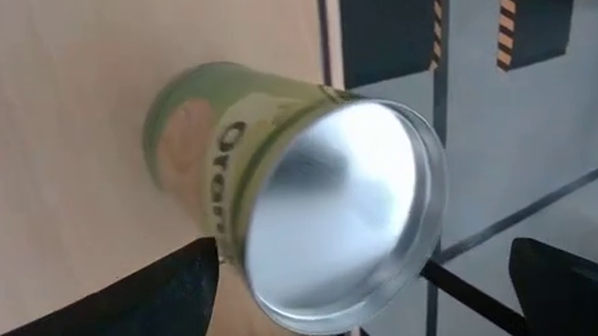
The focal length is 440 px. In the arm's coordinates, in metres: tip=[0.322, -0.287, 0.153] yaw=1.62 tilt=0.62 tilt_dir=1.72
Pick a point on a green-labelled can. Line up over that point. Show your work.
Green-labelled can: pixel (308, 190)
Where the gripper would land: (344, 236)
Error right in the picture ≈ -0.012 m
Error up in the picture ≈ 0.016 m
Picture right, in the arm's axes = (cos(yaw), sin(yaw)) = (cos(1.62), sin(1.62)) = (-0.049, 0.999)
Picture up, in the arm's axes = (-sin(yaw), cos(yaw)) = (-0.999, -0.049)
Move = error right × picture right + error up × picture up = -0.012 × (-0.049, 0.999) + 0.016 × (-0.999, -0.049) = (-0.015, -0.013) m
Goal = tip + move = (0.322, -0.287) + (-0.015, -0.013) = (0.307, -0.300) m
Length of the move = √((-0.015)² + (-0.013)²) = 0.01985 m
Already lined up (within 0.02 m)? 0.01985 < 0.02, so yes
